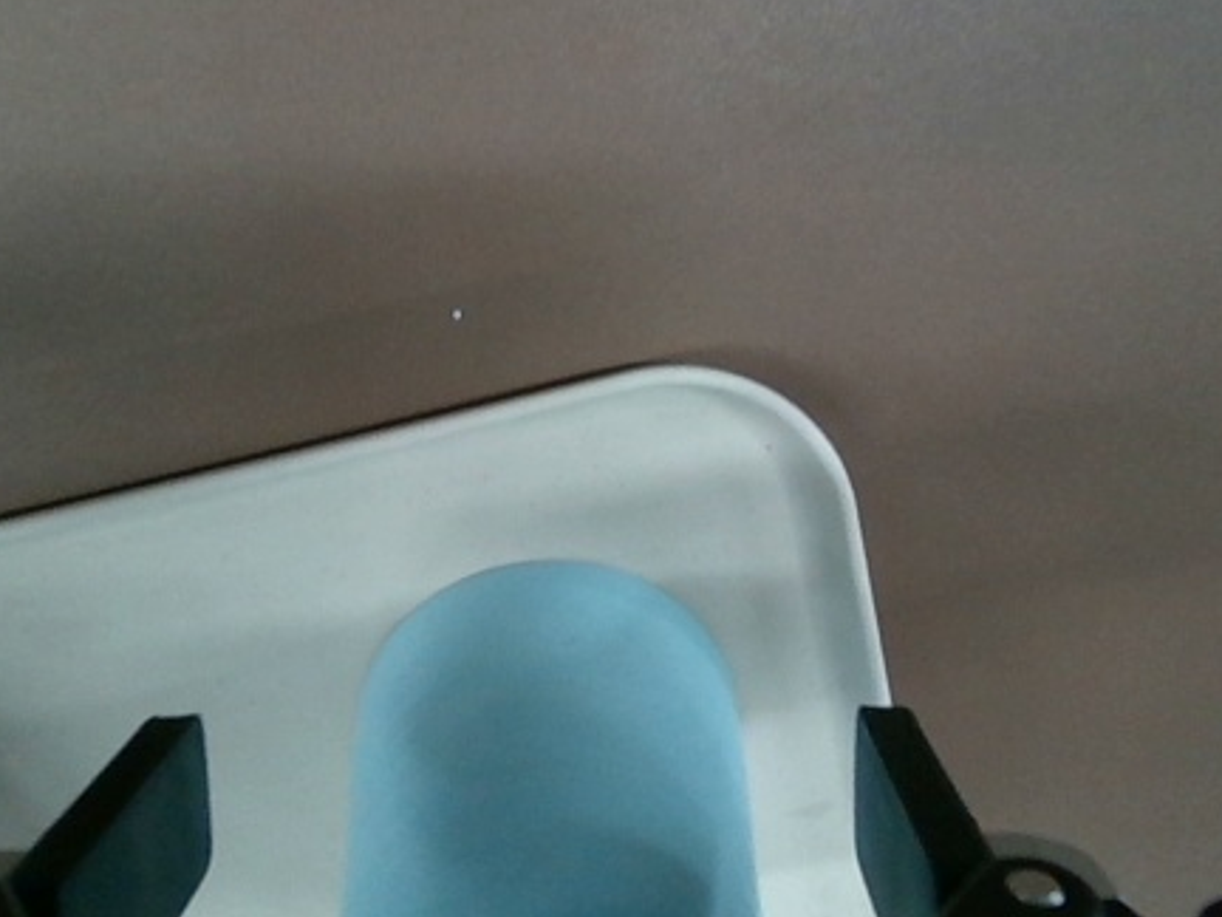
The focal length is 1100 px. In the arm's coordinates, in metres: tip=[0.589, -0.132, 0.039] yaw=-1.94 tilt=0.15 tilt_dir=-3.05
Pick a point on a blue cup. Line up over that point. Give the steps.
Blue cup: pixel (555, 776)
Spot straight below the gripper: (536, 732)
Offset right in the picture ≈ 0.003 m
Offset up in the picture ≈ -0.003 m
Picture right, in the arm's axes = (cos(yaw), sin(yaw)) = (cos(-1.94), sin(-1.94)) = (-0.361, -0.933)
Picture up, in the arm's axes = (-sin(yaw), cos(yaw)) = (0.933, -0.361)
Move = offset right × picture right + offset up × picture up = 0.003 × (-0.361, -0.933) + (-0.003) × (0.933, -0.361) = (-0.004, -0.002) m
New position = tip + move = (0.589, -0.132) + (-0.004, -0.002) = (0.585, -0.134) m
Distance to move = √((-0.004)² + (-0.002)²) = 0.004 m
Lined up before the move (within 0.02 m)? 0.004 < 0.02, so yes
